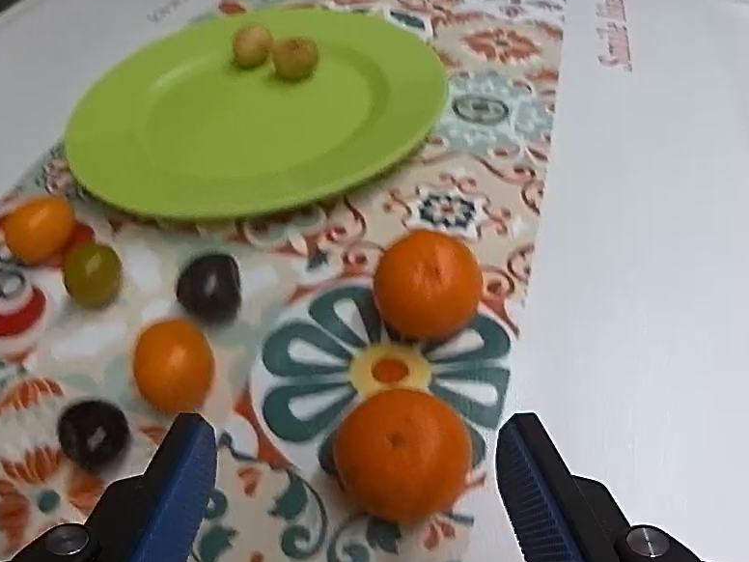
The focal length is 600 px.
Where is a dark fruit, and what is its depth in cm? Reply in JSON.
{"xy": [210, 280], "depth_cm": 22.4}
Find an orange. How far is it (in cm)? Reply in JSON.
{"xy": [403, 450], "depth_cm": 16.0}
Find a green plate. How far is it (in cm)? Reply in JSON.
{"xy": [179, 131], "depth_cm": 32.3}
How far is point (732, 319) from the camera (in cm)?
21.9
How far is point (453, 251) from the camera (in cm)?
20.9
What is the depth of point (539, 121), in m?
0.318
